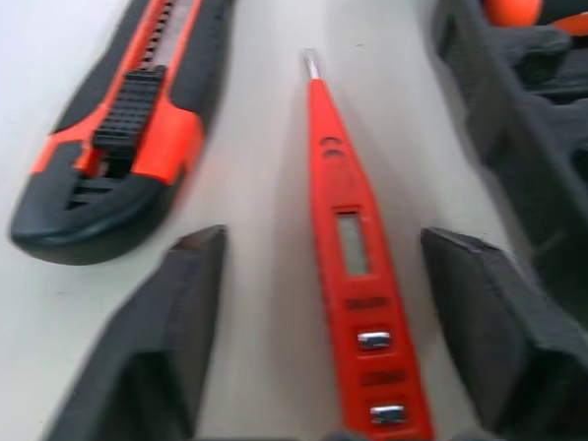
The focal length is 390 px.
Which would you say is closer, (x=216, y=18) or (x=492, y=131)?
(x=492, y=131)

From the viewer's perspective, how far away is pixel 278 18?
13.5 cm

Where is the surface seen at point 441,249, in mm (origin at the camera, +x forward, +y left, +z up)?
(94, -36, -7)

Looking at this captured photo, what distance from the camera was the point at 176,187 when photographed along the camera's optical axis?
3.91 inches

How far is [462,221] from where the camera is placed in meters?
0.102

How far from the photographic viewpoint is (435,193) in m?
0.105

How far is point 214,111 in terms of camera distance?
0.387ft

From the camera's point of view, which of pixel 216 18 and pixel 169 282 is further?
pixel 216 18

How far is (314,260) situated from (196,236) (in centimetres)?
3.0

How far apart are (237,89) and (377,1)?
0.216 feet

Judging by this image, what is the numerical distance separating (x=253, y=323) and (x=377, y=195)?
4.6cm

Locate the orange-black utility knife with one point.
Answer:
(128, 131)

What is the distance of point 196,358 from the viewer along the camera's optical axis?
3.00 inches

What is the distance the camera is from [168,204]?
0.098 m

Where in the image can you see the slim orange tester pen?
[353, 247]

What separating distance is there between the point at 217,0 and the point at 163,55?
30mm

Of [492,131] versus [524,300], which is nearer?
[524,300]

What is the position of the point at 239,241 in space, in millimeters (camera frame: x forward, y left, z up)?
(100, 14, -5)

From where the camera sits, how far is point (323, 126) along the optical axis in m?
0.108
